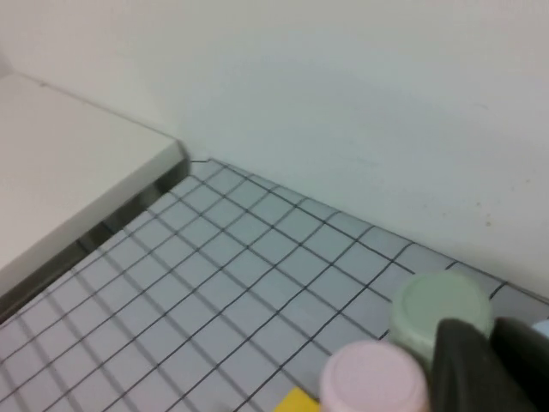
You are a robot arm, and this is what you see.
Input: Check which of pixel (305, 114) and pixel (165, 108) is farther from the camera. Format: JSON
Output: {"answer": "pixel (165, 108)"}
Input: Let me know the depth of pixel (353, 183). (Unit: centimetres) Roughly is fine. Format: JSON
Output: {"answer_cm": 56}
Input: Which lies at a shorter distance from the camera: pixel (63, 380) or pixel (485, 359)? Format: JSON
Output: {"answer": "pixel (485, 359)"}
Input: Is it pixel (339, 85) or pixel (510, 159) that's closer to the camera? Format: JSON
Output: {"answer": "pixel (510, 159)"}
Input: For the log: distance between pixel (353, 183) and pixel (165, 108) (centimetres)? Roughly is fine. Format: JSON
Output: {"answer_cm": 32}
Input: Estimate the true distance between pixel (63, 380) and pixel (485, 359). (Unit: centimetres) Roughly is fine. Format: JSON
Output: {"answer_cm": 53}
